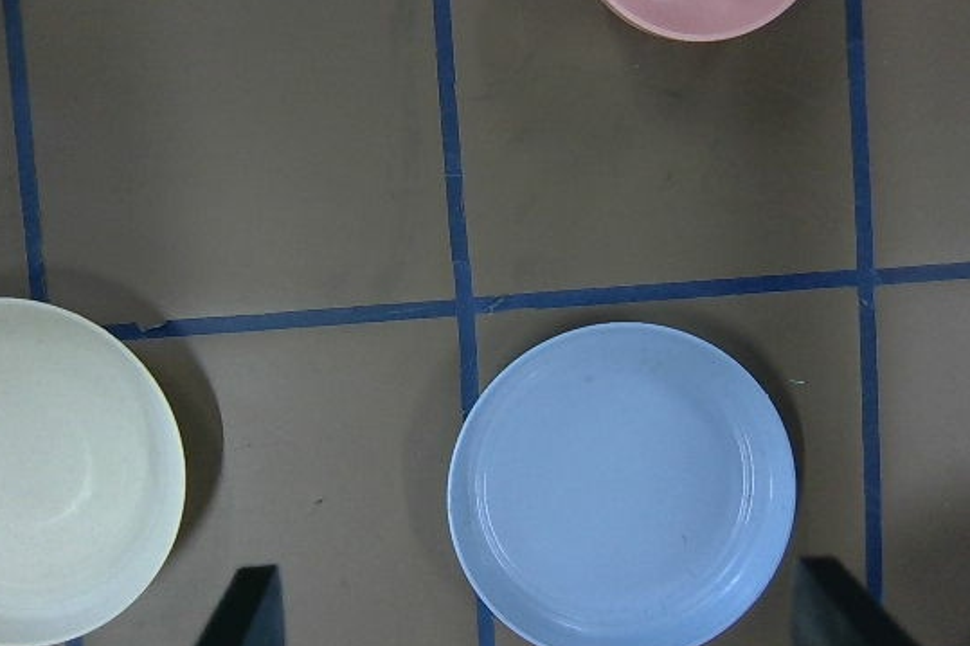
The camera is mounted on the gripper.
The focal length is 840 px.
Relative to the jaws, the side-to-side position of the blue plate @ (623, 490) is 0.079 meters right.
Ignoring sideways offset, the blue plate @ (623, 490) is ahead of the fingertips along the gripper's pointing direction by 0.330 meters.
